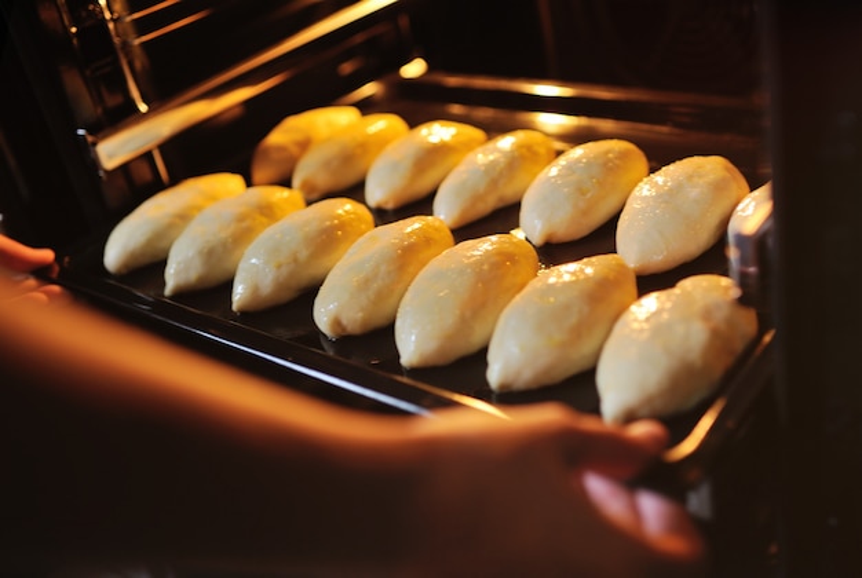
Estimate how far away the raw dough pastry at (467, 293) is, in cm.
89.3
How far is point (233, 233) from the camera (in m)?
1.00
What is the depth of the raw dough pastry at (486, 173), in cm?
99.5
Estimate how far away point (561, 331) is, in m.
0.85
